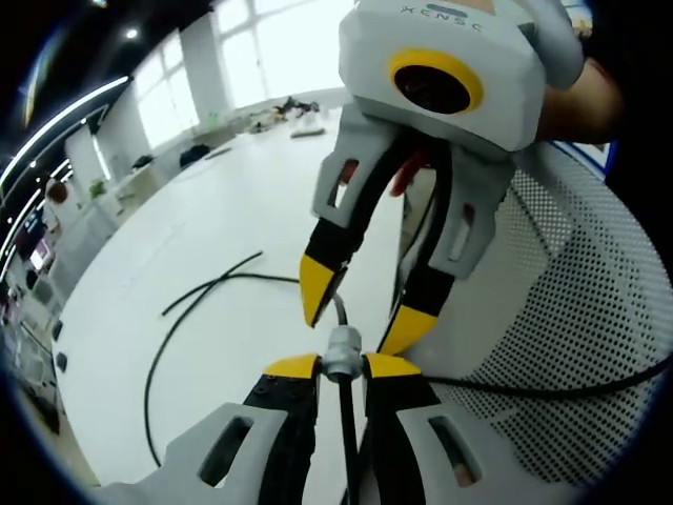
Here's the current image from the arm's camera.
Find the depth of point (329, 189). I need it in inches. 4.2 in.
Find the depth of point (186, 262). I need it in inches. 15.4 in.
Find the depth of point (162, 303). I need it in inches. 12.4 in.
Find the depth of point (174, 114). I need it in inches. 83.0 in.
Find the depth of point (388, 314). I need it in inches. 10.5 in.
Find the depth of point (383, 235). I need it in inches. 14.6 in.
